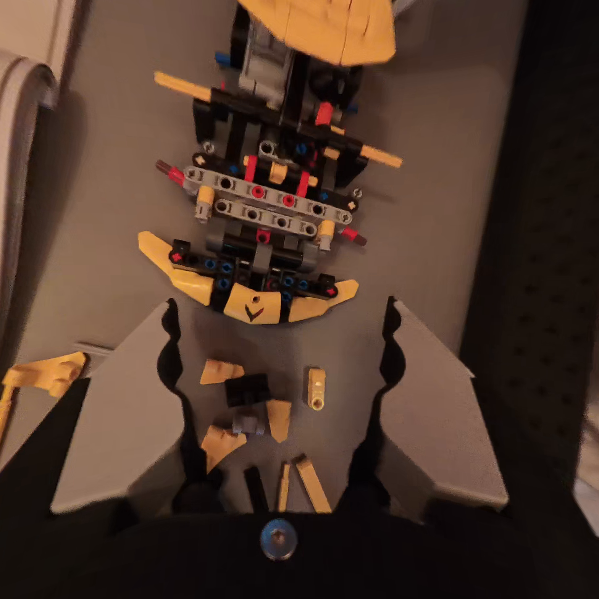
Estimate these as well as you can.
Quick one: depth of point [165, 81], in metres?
0.140 metres.

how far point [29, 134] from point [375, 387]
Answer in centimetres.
22.2 centimetres.

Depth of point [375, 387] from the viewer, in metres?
0.194 metres.

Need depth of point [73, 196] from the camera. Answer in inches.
6.2 inches.

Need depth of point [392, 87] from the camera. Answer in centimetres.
22.3 centimetres.

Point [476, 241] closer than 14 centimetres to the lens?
No.

